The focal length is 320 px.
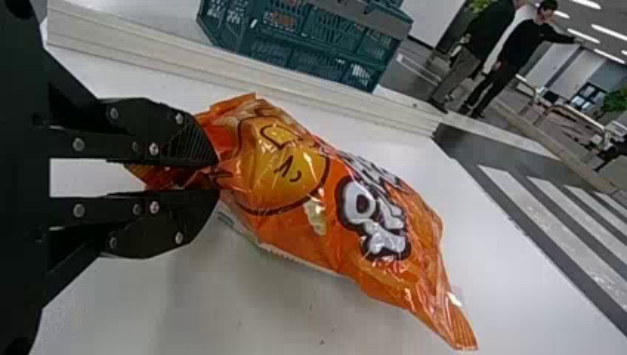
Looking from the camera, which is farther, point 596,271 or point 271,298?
point 596,271

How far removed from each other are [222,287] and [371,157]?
289mm

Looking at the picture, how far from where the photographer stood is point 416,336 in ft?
0.780

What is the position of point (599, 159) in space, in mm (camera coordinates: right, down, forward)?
(4611, -281, 5221)

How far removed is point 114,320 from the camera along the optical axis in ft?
0.525

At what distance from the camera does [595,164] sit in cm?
518.8

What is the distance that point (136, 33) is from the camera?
344mm

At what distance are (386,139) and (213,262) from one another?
0.370m

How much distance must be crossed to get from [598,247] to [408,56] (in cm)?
504.9

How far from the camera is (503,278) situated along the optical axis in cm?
34.9

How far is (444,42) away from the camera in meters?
8.558

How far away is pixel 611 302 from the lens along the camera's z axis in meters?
2.133

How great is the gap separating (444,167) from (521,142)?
5388 mm

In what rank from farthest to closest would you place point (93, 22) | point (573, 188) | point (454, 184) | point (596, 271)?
point (573, 188), point (596, 271), point (454, 184), point (93, 22)

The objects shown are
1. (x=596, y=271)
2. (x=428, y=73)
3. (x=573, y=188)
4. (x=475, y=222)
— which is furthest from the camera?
(x=428, y=73)

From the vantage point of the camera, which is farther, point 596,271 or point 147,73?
point 596,271

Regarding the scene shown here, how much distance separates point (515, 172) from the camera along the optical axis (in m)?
3.568

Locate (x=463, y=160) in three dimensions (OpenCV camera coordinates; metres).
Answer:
(1.391, -0.150, 3.072)

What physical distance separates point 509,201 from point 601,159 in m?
3.893

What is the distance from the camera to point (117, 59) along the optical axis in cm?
35.1

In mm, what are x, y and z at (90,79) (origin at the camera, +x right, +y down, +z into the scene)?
(-220, -94, 307)

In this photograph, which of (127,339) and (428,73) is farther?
(428,73)

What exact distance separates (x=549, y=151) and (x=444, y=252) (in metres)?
6.406
